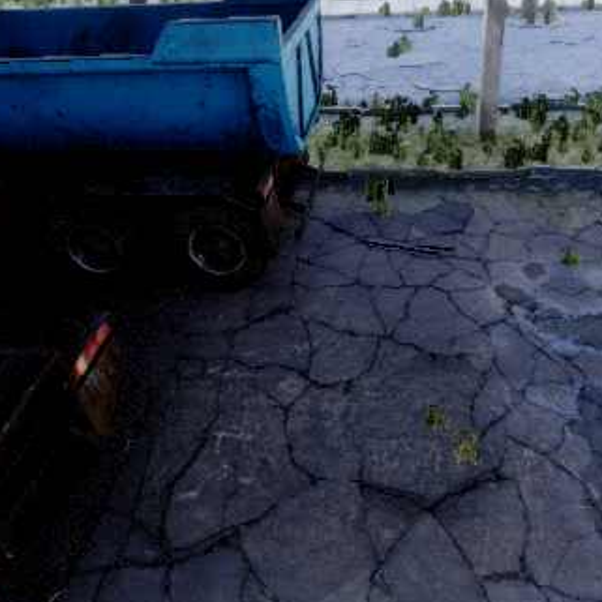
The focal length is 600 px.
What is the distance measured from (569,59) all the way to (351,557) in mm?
13757

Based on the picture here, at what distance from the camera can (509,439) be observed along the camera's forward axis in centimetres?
548

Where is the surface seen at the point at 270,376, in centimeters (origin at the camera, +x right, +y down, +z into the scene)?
(-30, 77, 646)

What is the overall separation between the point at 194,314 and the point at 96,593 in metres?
3.32

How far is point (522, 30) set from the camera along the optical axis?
54.0 feet

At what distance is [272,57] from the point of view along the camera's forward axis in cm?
567

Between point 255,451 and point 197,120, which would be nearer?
point 255,451

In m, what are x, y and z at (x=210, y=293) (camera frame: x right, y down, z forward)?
(-1.12, -0.12, 7.74)

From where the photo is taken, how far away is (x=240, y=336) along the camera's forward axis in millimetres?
7007

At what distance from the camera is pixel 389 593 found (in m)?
4.55

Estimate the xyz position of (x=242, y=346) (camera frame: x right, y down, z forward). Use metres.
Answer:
(-0.63, 0.48, 6.88)

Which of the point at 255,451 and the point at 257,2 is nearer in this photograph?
the point at 255,451

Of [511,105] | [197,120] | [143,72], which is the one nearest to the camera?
[143,72]

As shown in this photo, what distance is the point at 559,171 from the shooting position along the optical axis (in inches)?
366

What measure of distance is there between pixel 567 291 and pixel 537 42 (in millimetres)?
11355

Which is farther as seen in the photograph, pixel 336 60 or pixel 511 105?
pixel 336 60

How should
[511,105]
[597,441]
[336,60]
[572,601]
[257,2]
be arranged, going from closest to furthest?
1. [572,601]
2. [597,441]
3. [257,2]
4. [511,105]
5. [336,60]

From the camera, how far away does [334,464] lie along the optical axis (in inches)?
214

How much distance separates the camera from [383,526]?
196 inches

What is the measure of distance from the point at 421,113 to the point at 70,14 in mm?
6742

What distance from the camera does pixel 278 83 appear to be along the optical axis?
5853mm

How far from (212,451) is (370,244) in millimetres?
3798

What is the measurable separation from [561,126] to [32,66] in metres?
9.07
